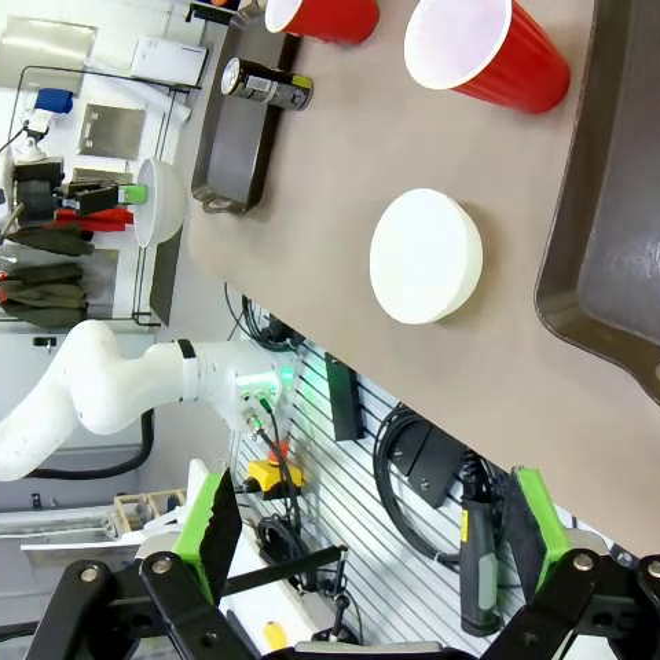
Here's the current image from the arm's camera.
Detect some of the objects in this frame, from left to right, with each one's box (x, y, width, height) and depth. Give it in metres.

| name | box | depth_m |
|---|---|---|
| small dark rectangular tray | [191, 4, 109, 210] | 0.799 |
| black can | [221, 58, 93, 52] | 0.557 |
| red plastic cup | [404, 0, 167, 114] | 0.264 |

